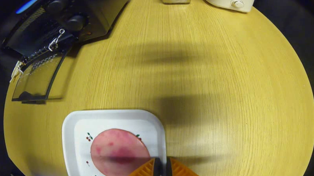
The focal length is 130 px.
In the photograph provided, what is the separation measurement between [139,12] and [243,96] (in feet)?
0.98

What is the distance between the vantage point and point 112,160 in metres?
0.14

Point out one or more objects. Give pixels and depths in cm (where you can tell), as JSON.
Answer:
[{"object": "plate", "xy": [73, 134], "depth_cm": 15.9}, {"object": "food", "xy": [116, 151], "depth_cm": 14.0}, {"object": "oven", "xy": [82, 8]}]

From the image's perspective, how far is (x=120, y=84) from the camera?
17.9cm

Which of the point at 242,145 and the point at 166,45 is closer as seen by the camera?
the point at 242,145

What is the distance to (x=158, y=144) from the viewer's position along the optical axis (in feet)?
0.45

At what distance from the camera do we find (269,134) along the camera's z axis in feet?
0.39

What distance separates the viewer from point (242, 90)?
0.493ft

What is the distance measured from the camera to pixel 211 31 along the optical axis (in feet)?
0.64

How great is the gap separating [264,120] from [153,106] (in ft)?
0.55

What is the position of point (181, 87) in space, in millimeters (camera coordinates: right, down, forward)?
(32, -1, 164)

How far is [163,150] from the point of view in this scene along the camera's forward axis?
127 mm

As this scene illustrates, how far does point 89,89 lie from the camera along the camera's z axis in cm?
18.7

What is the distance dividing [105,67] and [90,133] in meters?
0.12

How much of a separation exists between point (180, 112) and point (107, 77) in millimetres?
126

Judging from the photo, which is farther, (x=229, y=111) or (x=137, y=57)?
(x=137, y=57)

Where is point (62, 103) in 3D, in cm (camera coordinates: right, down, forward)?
(-17.9, 2.6, 18.9)
